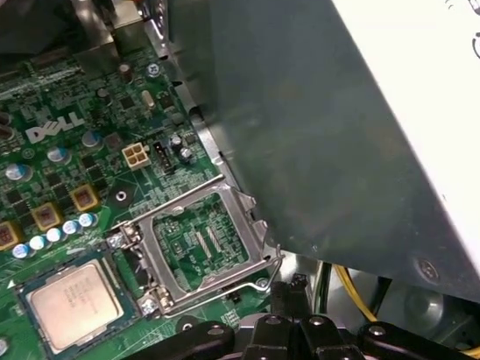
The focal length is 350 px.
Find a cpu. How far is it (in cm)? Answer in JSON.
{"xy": [73, 304], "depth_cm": 15.9}
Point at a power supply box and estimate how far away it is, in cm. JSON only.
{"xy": [426, 75], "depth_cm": 6.3}
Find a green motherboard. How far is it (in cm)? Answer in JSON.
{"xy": [67, 164], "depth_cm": 17.4}
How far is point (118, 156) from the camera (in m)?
0.181
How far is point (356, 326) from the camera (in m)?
0.208
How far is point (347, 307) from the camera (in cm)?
20.8
